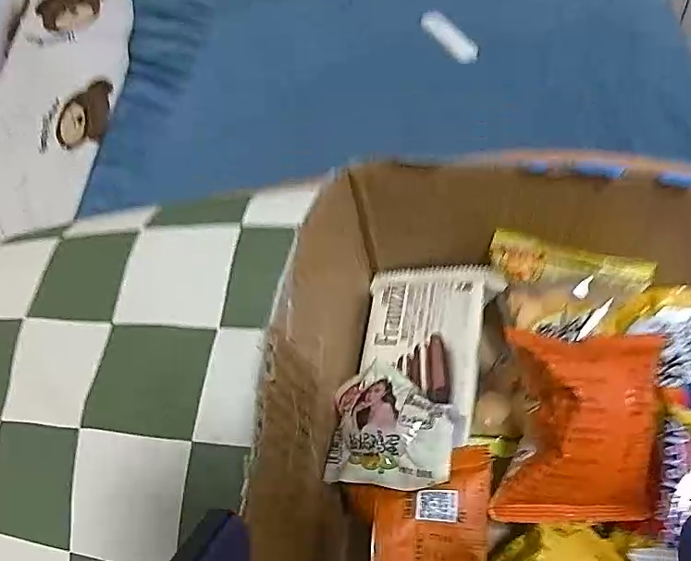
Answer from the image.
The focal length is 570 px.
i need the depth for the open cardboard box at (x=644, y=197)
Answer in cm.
approx. 23.9 centimeters
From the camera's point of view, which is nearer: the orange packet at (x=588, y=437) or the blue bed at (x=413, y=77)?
the orange packet
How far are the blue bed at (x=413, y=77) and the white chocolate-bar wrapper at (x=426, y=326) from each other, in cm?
approx. 79.3 centimeters
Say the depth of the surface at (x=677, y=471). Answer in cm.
approx. 21.7 centimeters
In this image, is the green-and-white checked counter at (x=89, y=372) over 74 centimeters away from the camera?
no
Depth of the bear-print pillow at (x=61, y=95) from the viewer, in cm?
approx. 97.7 centimeters
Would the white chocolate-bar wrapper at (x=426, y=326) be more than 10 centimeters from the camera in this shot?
yes
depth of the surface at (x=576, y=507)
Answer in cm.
approx. 21.7 centimeters
